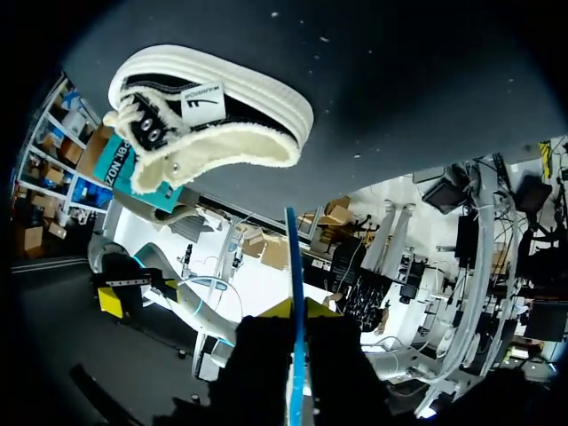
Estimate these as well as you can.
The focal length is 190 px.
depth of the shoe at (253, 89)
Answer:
115 millimetres
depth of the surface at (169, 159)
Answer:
155 millimetres
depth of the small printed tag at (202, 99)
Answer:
103 millimetres
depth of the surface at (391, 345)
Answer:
3473 millimetres
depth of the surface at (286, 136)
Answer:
135 millimetres
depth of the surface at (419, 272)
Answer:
3238 millimetres
